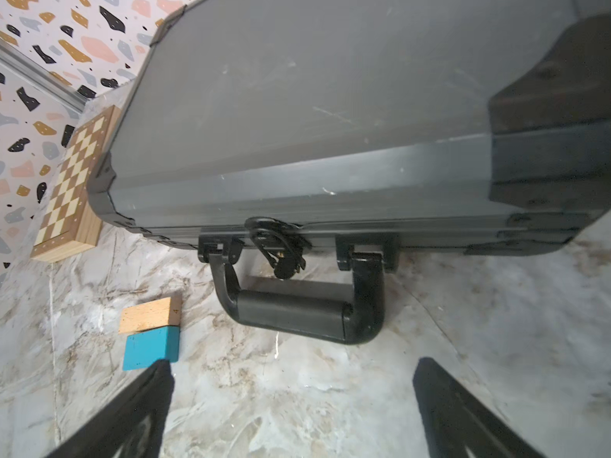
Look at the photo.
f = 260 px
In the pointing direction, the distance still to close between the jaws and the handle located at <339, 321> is 6.3cm.
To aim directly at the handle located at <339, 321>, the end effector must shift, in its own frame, down.
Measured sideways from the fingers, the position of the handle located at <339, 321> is 2.8cm to the right.
